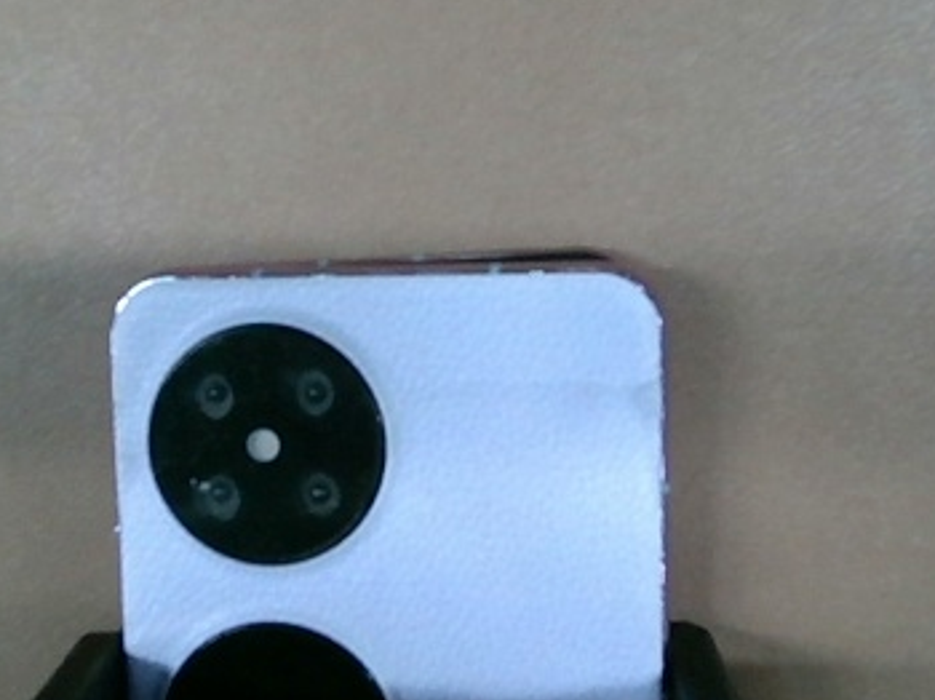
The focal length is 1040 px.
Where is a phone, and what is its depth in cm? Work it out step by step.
Location: (391, 466)
Opposite edges: (125, 577), (665, 573)
Size in pixels = sqrt((665 - 125)**2 + (577 - 573)**2) = 540 px
Physical size ~ 7.0 cm
Depth = focal length * physical size / size in pixels = 1040 * 7.0 / 540 = 13.5 cm
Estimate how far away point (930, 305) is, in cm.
13.9
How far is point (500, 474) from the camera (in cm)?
13.0
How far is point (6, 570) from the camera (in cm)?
16.1
